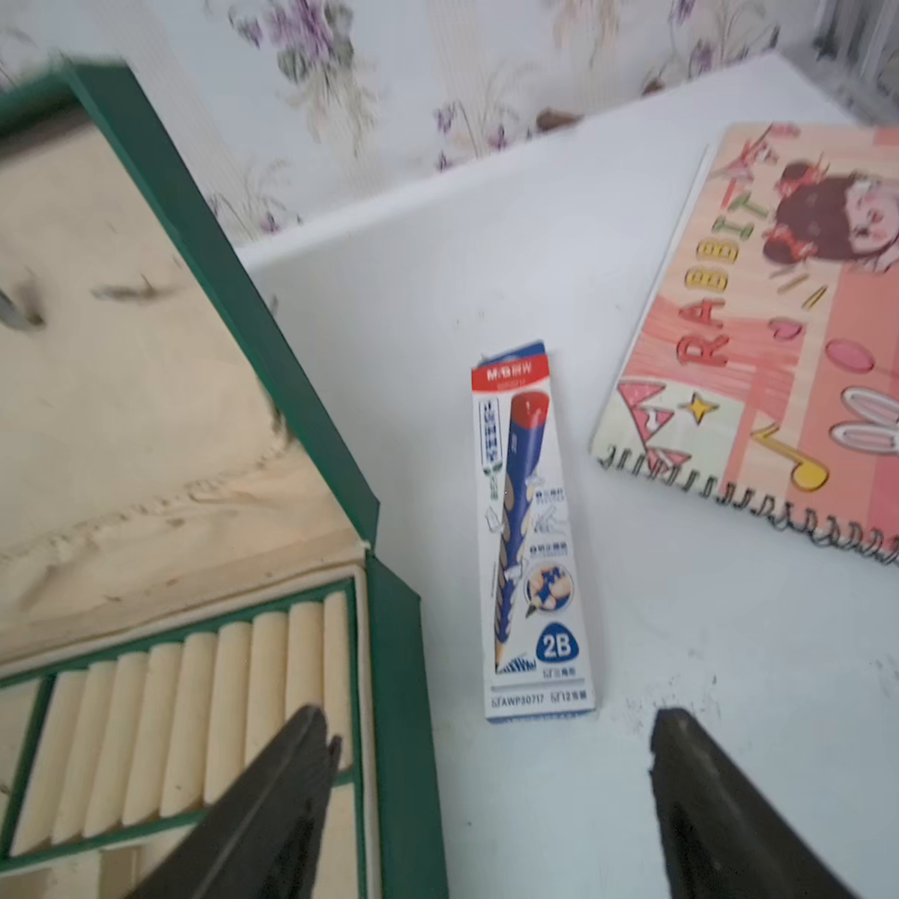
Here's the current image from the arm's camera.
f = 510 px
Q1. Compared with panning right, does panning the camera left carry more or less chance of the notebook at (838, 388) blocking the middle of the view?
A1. less

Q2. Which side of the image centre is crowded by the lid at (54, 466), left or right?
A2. left

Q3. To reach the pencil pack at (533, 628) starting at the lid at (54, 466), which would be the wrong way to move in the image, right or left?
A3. left

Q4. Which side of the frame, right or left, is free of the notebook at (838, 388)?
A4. left

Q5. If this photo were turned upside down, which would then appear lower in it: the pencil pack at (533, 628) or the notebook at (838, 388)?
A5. the notebook

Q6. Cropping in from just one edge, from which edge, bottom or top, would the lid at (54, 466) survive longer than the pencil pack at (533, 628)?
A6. bottom

